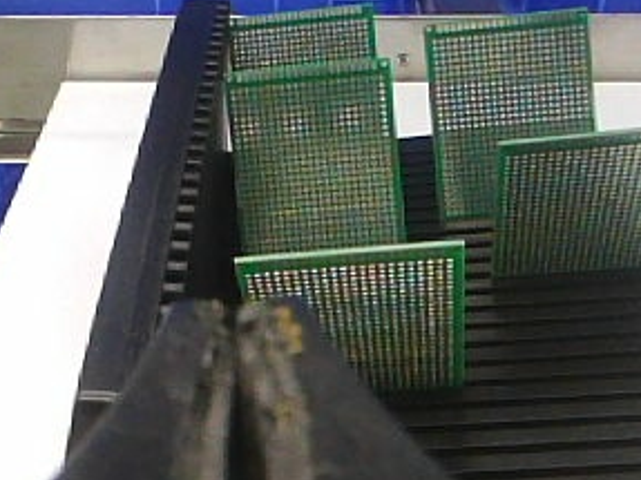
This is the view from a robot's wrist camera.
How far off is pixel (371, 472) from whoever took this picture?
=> About 3.4 inches.
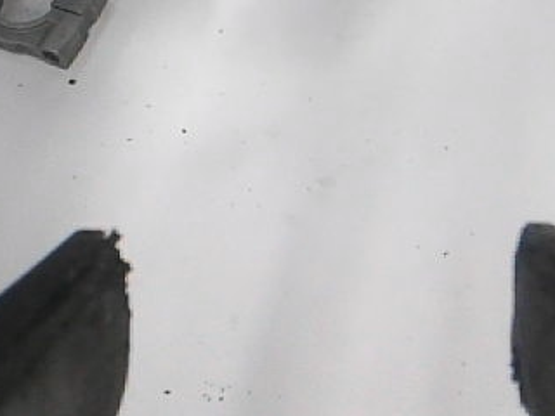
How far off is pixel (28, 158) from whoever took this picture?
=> About 12.2 inches.
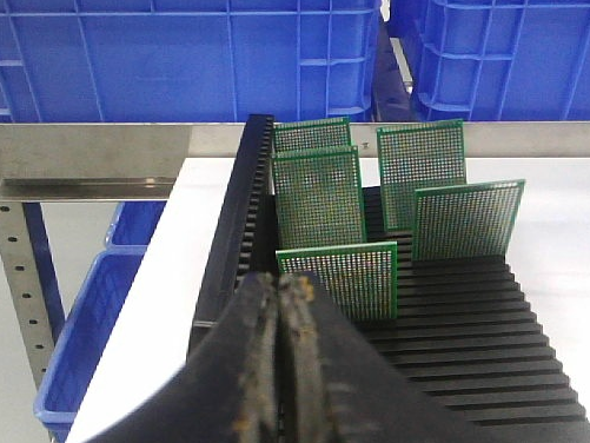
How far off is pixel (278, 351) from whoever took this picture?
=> About 4.3 inches.
